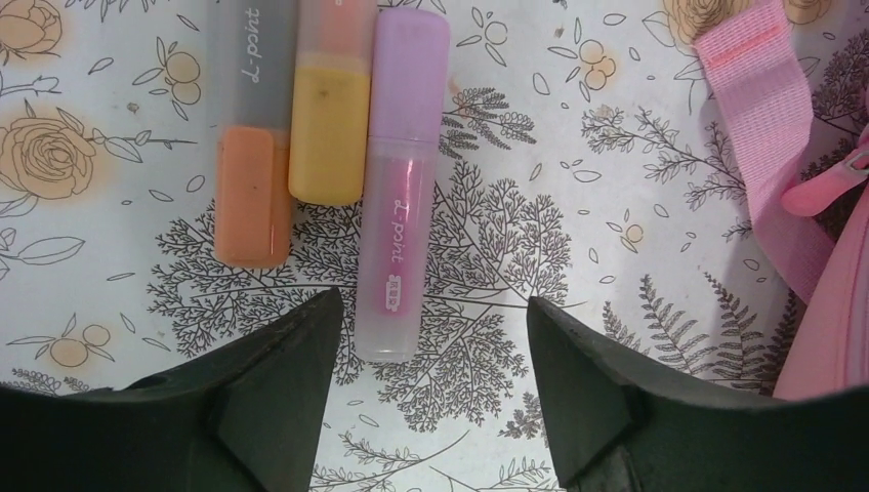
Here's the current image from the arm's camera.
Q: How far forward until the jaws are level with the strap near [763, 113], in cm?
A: 5.8 cm
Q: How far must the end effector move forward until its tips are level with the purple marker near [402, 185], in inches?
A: 1.1 in
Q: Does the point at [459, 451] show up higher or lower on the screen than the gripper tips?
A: Lower
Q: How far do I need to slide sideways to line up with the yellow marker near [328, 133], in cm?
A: Left 3.1 cm
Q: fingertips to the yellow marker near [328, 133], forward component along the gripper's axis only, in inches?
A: 1.3 in
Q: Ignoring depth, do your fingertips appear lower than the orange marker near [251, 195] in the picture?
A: Yes
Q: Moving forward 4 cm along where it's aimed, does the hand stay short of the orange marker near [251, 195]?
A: No
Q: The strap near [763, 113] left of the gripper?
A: No
